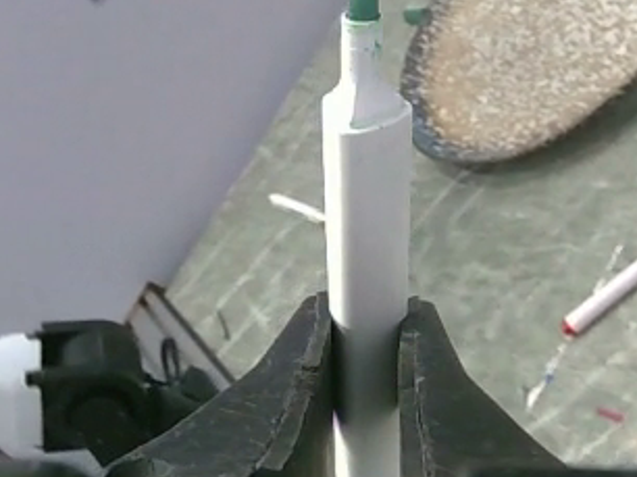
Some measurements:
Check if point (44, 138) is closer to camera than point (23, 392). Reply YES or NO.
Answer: NO
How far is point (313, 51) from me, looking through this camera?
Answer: 901mm
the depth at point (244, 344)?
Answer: 687mm
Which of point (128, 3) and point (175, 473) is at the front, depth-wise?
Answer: point (175, 473)
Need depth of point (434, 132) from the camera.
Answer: 591mm
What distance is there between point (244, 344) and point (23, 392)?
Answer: 196mm
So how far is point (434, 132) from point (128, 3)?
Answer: 378mm
